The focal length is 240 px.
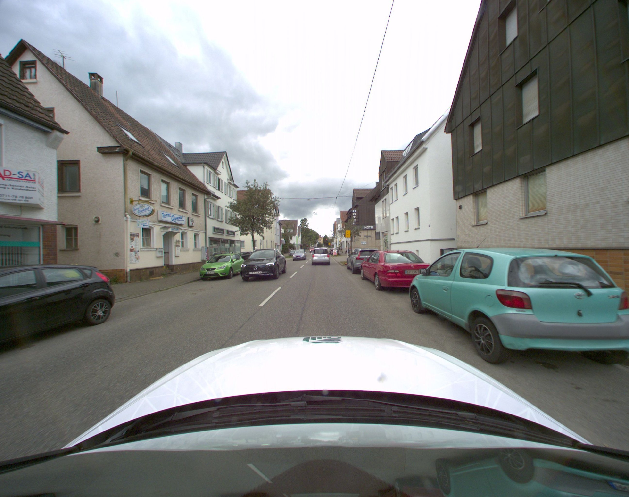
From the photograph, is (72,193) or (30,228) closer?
(30,228)

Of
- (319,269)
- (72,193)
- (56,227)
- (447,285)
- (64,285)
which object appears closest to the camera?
(447,285)

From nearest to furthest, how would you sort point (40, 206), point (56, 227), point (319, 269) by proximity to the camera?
point (40, 206) → point (56, 227) → point (319, 269)

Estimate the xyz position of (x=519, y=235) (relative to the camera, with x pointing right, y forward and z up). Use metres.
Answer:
(6.40, 7.49, 0.38)

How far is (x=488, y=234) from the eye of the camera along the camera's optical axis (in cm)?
892

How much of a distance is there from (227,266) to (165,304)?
6.15 metres

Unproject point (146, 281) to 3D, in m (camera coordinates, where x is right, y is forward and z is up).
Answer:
(-9.00, 12.30, -1.76)

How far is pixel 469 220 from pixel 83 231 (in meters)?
17.8

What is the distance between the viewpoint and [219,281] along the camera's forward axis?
493 inches

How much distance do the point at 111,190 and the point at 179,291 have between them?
632cm

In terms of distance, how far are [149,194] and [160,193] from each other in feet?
5.79

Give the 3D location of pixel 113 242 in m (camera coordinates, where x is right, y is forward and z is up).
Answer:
(-9.86, 11.29, 0.22)

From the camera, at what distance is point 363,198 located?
38.6 meters

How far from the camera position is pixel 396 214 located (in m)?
19.8

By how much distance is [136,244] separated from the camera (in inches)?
474

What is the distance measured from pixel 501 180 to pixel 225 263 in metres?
13.1

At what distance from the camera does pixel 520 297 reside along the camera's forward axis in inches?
112

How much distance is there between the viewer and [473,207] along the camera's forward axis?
9.81 meters

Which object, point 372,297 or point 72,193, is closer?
point 372,297

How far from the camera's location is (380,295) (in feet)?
24.6

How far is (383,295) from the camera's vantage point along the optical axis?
7.52 meters

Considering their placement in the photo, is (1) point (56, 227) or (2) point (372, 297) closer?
(2) point (372, 297)

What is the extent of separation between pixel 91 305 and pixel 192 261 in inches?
501
